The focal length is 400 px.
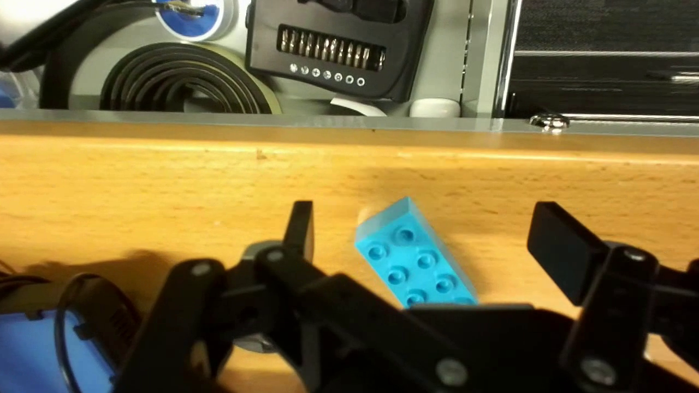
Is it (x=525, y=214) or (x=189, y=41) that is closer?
(x=525, y=214)

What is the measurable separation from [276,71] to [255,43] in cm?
2.5

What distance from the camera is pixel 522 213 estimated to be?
209 mm

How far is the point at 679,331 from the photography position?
4.50 inches

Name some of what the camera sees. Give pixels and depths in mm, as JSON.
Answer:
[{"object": "block", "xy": [413, 256], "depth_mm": 200}]

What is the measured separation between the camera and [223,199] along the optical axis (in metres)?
0.214

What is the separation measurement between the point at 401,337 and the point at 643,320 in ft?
0.170

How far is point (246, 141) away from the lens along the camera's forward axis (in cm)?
20.4

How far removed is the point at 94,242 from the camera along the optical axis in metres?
0.234

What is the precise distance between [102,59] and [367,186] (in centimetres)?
27.5

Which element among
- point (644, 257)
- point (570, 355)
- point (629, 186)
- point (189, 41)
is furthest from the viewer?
point (189, 41)

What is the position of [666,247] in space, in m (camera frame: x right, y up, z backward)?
(0.166, -0.026, -0.211)

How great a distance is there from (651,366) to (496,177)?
13.0cm

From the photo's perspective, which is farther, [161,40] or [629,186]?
[161,40]

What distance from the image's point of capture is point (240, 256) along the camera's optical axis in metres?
0.230

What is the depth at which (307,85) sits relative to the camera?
1.069 feet

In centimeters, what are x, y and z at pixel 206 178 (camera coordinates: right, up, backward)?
(-7.6, 1.1, -21.0)

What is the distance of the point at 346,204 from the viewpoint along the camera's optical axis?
0.211 meters
